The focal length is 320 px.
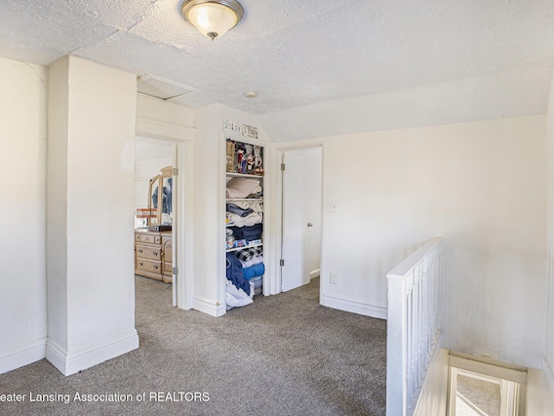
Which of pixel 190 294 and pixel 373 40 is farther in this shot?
pixel 190 294

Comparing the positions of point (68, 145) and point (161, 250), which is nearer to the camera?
point (68, 145)

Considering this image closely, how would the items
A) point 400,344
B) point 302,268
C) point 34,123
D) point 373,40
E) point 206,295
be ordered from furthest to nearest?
1. point 302,268
2. point 206,295
3. point 34,123
4. point 373,40
5. point 400,344

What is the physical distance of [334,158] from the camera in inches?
142

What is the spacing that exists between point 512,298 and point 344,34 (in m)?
2.49

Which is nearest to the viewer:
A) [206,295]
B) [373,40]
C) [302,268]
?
[373,40]

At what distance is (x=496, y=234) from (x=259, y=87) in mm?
2367

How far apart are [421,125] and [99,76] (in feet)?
9.08

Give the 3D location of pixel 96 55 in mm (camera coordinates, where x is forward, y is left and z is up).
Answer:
(2151, 1220, 1029)

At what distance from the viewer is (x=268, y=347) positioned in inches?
104

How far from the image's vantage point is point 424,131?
3.11 m

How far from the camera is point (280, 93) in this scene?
9.50 feet

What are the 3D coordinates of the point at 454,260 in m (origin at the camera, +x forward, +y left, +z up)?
(2.97, -1.59, -0.47)

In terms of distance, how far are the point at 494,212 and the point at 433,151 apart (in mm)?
729

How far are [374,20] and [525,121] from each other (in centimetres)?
183

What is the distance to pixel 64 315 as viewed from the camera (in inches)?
86.6

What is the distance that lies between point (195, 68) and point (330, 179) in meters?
1.88

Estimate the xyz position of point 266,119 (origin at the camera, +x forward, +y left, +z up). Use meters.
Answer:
(3.67, 0.12, 1.00)

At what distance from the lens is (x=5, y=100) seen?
219cm

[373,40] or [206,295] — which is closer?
[373,40]

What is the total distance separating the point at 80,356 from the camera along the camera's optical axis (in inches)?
87.1

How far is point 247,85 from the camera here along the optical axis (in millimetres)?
2701

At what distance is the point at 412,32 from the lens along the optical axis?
5.98ft
